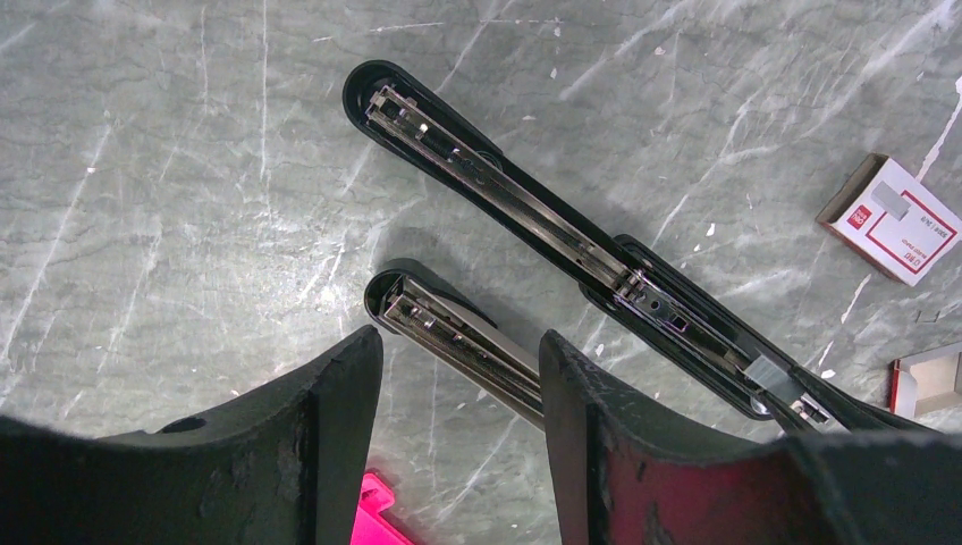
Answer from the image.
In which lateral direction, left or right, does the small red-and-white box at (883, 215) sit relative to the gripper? Right
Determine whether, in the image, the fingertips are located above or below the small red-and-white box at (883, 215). Below
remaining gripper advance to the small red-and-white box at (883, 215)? 3.7 in
